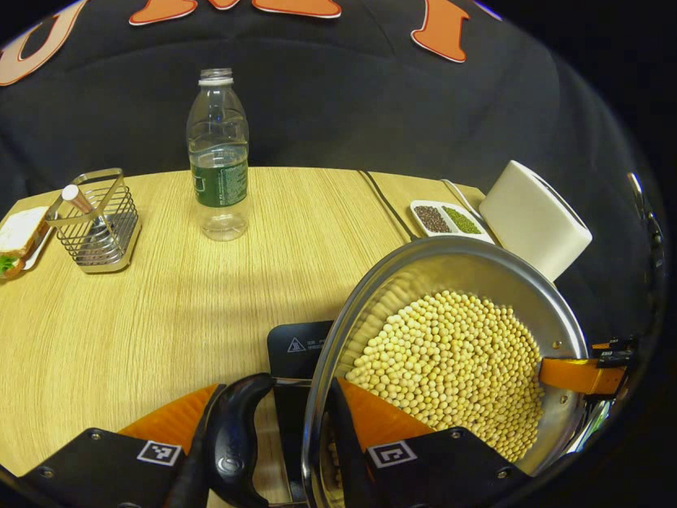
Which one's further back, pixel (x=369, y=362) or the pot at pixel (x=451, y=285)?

The farther one is the pot at pixel (x=451, y=285).

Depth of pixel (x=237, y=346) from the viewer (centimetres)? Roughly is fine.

I'd estimate 20 centimetres.

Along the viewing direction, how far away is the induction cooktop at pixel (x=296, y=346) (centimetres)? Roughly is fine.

Roughly 20 centimetres from the viewpoint.

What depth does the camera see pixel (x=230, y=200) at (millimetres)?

Roughly 230 millimetres.

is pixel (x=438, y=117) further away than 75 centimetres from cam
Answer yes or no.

No

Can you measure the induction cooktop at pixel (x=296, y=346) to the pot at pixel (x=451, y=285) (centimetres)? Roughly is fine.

roughly 15 centimetres

